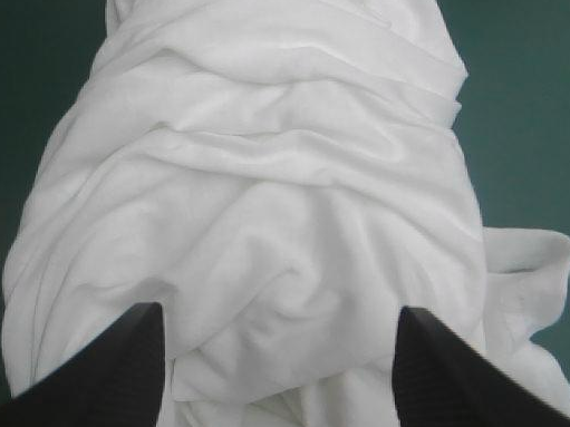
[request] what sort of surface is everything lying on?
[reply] a plain dark green surface
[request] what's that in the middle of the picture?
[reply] crumpled white cloth
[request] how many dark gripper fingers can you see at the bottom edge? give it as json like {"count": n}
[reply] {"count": 2}
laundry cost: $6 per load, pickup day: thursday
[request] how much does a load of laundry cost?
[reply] $6
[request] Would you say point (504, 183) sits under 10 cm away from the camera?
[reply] no
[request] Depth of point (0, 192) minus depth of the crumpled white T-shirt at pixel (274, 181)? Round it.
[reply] Estimated 4 cm.
